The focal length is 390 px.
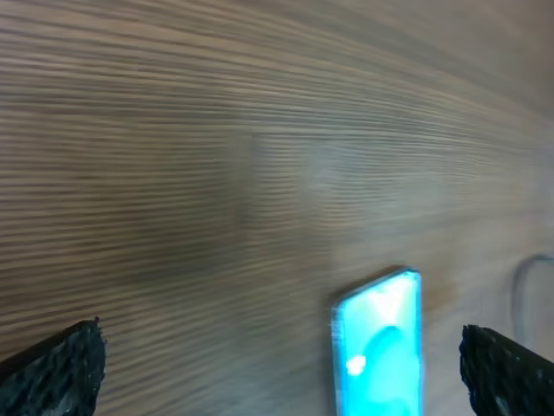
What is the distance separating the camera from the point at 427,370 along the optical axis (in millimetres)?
248

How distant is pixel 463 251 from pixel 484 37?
158mm

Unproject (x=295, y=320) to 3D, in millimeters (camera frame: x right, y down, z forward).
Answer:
(9, 50, 169)

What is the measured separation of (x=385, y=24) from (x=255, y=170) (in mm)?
116

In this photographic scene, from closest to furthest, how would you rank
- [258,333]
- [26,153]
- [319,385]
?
[26,153] < [258,333] < [319,385]

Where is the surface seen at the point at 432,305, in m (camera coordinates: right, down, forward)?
(0.103, 0.064, 0.248)

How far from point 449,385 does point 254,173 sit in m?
0.230

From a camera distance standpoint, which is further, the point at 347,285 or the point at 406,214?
the point at 406,214

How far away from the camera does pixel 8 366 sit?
0.070 metres

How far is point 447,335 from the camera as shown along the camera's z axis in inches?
10.39

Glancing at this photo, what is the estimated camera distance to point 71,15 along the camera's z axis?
10.8 cm

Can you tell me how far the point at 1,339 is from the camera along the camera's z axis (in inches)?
4.01

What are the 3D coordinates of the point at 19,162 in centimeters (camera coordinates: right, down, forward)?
(-6.8, -1.2, 10.2)

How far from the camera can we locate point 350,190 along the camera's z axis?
188 mm

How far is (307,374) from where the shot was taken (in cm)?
17.6

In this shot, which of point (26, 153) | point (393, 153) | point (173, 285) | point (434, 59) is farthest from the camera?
point (434, 59)

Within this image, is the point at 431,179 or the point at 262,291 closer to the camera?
the point at 262,291

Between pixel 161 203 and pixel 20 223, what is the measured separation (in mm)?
39

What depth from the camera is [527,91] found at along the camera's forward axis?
0.340 m

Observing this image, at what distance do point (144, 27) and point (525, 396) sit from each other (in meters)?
0.138

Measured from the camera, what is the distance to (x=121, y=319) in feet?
0.397

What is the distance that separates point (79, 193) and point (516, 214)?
0.356 meters
